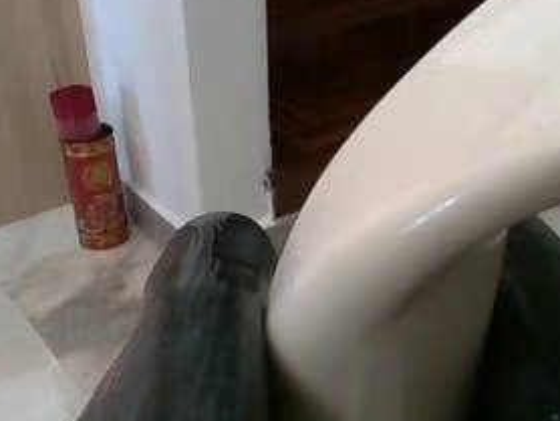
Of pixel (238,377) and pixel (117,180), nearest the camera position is pixel (238,377).
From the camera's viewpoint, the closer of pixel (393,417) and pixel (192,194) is pixel (393,417).
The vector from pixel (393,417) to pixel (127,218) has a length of 1.52 m.
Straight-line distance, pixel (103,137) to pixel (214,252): 1.36 m.
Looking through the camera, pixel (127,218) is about 1.55 m away.
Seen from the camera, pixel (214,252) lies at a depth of 0.08 m.
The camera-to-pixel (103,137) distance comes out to 1.40 m.
